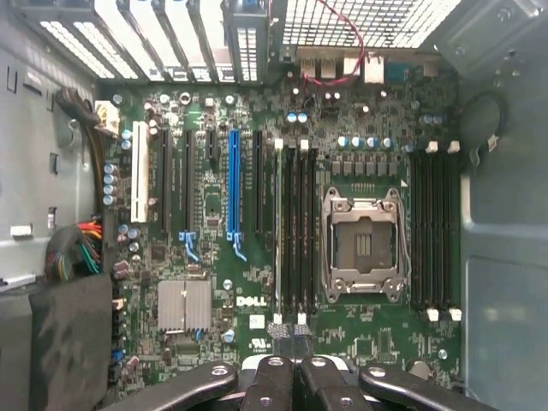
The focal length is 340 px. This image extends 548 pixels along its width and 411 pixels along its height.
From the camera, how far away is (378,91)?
1.017 ft

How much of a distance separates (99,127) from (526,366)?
0.370m

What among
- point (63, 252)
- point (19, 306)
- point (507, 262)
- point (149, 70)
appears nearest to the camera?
point (19, 306)

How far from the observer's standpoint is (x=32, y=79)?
0.707 feet

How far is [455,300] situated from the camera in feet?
1.003

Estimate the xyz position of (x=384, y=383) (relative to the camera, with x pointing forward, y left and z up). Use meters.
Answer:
(0.081, -0.027, -0.042)

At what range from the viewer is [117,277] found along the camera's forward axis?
28.6cm

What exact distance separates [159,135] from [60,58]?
0.290ft

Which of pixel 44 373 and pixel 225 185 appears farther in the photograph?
pixel 225 185

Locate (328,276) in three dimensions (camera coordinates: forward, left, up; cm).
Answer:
(30.0, -4.9, -5.9)

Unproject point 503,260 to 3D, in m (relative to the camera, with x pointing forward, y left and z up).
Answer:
(0.256, -0.177, -0.039)

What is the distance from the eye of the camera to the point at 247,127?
12.04 inches

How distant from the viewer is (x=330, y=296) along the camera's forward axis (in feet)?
0.998

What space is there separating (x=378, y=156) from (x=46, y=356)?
0.288 metres

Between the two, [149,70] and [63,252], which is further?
[149,70]

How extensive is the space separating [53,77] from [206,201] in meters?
0.145

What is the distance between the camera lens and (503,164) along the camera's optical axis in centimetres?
26.0

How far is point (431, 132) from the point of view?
0.312m

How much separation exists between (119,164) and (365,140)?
0.731ft

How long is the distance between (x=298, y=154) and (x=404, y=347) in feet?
0.655

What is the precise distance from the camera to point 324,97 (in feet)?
0.992

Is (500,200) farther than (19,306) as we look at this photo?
Yes

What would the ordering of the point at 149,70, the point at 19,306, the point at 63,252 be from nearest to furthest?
1. the point at 19,306
2. the point at 63,252
3. the point at 149,70
